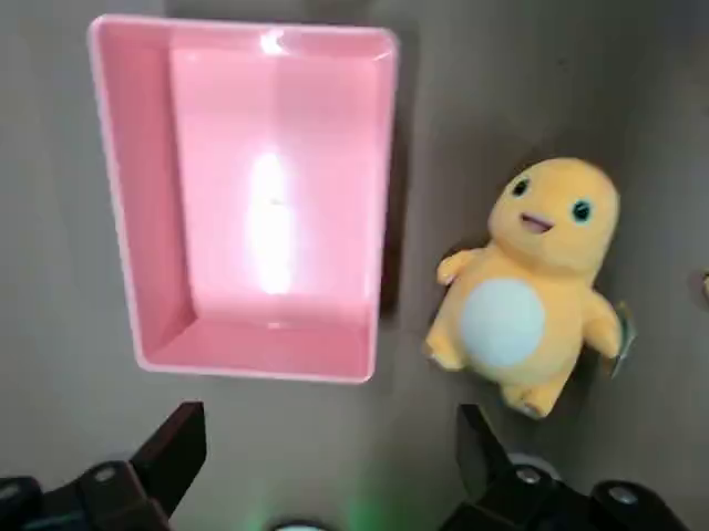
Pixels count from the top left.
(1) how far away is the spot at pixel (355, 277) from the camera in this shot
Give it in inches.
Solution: roughly 20.0 inches
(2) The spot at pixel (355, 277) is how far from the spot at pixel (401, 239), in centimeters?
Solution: roughly 7.0 centimeters
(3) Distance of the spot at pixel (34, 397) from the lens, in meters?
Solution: roughly 0.580 meters
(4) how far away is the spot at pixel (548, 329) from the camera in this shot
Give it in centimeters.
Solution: roughly 39.1 centimeters
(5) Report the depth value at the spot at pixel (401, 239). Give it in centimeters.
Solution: roughly 49.0 centimeters
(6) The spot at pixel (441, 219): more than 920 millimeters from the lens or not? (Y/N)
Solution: N
